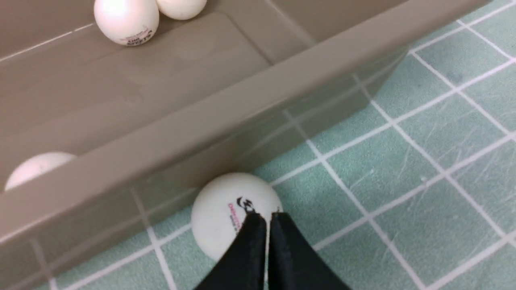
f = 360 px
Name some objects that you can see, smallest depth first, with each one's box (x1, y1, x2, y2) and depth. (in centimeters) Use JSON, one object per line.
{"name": "white ping pong ball", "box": [191, 173, 283, 261], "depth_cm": 14.6}
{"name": "white ping pong ball", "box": [5, 152, 76, 191], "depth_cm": 16.2}
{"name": "white ping pong ball", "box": [94, 0, 159, 46], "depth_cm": 23.1}

